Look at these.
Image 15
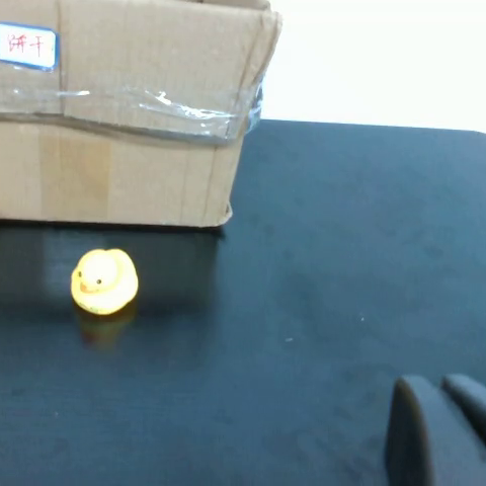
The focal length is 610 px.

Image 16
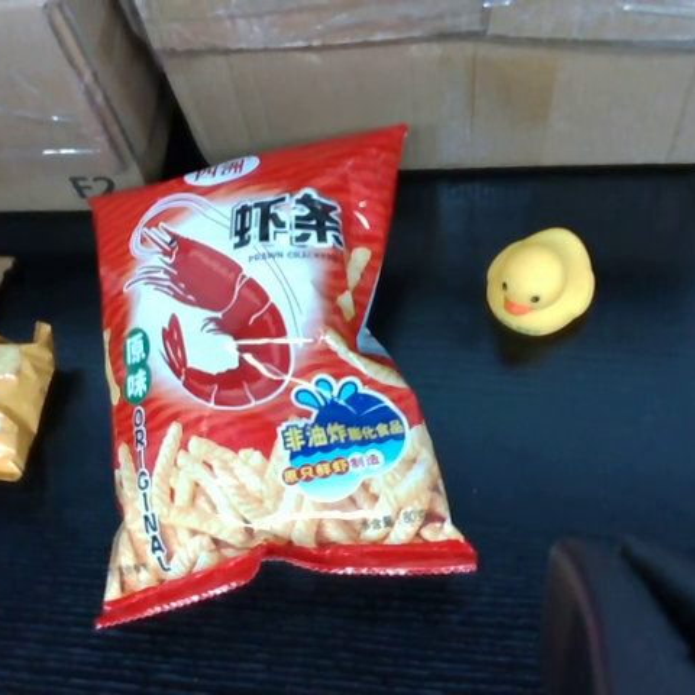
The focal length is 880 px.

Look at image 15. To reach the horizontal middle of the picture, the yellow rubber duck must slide right.
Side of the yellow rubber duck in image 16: right.
